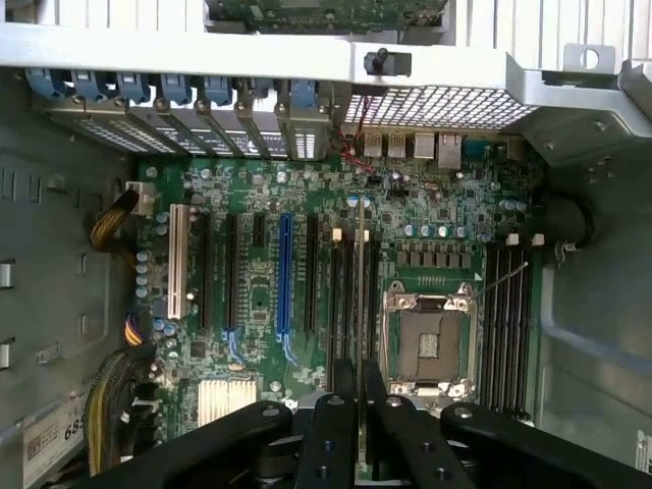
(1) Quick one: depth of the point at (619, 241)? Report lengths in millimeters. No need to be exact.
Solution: I'd estimate 244 millimetres.
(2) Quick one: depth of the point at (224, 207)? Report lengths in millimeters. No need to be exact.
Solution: I'd estimate 313 millimetres.
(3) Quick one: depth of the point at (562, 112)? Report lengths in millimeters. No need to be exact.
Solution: I'd estimate 218 millimetres.
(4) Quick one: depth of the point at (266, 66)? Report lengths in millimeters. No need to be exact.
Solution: I'd estimate 162 millimetres.
